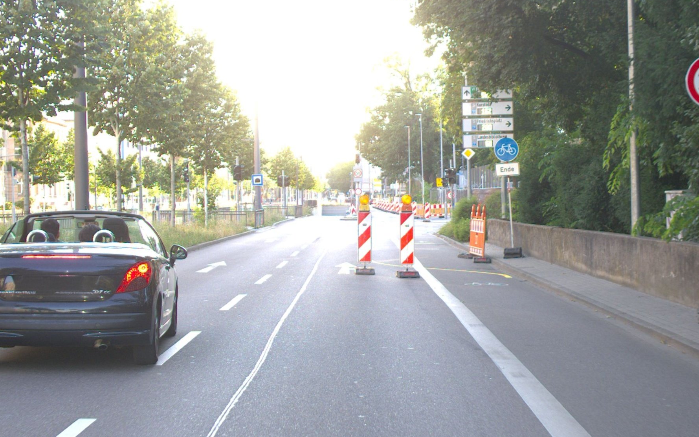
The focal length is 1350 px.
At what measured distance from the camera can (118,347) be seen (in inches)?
433

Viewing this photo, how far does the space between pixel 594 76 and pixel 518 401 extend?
75.0 ft

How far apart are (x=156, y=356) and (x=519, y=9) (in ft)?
59.2

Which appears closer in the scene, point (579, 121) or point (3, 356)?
point (3, 356)

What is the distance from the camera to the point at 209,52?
45.9m

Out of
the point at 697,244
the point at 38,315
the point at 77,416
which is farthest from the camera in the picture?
the point at 697,244

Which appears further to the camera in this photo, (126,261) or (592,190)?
(592,190)

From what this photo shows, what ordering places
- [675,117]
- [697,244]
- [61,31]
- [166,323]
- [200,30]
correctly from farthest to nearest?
[200,30]
[61,31]
[675,117]
[697,244]
[166,323]

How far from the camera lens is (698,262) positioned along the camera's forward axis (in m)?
17.1

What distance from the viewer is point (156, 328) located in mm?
11161

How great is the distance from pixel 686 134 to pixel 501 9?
34.1 ft

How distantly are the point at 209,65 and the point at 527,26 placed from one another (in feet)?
65.5

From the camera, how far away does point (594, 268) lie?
2525 centimetres

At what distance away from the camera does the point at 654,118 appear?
20400 millimetres

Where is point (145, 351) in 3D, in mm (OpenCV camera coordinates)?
(-1682, 1087, 11120)

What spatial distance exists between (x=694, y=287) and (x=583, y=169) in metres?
18.1

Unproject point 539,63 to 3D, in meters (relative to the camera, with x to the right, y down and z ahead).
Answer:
(3.99, -3.25, 28.29)

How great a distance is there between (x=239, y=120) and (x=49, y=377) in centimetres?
4455

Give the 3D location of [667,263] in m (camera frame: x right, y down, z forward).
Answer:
(4.46, 0.63, 18.87)

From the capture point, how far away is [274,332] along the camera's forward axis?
15187 millimetres

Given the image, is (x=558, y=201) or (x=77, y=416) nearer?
(x=77, y=416)

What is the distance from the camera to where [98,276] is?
11073 mm

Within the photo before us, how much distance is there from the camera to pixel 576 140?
42.1m
